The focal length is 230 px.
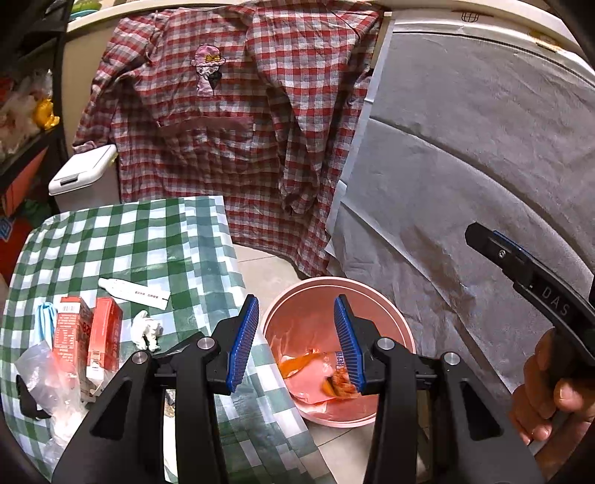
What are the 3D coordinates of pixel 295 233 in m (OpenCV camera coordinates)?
(-0.008, -0.028, 0.705)

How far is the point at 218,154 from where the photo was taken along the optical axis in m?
0.584

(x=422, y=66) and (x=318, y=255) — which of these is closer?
(x=422, y=66)

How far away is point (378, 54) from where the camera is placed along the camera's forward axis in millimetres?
323

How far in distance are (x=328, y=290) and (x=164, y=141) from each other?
0.650 metres

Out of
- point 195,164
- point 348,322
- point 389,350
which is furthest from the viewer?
point 195,164

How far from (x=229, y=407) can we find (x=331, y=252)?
420 millimetres

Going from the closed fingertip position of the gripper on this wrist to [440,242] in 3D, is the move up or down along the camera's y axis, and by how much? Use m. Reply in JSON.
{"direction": "up", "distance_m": 0.034}

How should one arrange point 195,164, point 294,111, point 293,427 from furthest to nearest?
point 195,164 → point 294,111 → point 293,427

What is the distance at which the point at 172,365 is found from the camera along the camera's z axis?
0.068 meters

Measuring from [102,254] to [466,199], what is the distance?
552 mm

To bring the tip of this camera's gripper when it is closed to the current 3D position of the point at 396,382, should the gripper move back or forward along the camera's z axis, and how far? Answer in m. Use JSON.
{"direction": "back", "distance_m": 0.073}

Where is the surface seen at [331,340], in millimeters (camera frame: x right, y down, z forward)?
(75, 219, 475)

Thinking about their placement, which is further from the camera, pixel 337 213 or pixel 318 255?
pixel 318 255

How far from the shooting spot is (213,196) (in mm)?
444

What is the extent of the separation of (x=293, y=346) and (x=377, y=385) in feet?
1.517

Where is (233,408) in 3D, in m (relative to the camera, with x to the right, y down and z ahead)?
(-0.066, 0.169, 0.181)

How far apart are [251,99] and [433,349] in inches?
26.35

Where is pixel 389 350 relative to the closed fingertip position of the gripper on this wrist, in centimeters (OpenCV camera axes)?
(3.4, 0.5, -5.8)

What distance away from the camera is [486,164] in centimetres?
20.6

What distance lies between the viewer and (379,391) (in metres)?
0.063

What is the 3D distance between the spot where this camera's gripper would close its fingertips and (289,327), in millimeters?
313

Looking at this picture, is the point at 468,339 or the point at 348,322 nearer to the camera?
the point at 348,322

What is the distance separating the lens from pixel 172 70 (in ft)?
1.398

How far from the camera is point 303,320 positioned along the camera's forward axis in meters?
0.432

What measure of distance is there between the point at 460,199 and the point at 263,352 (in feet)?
1.059

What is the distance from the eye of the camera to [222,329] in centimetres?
8.7
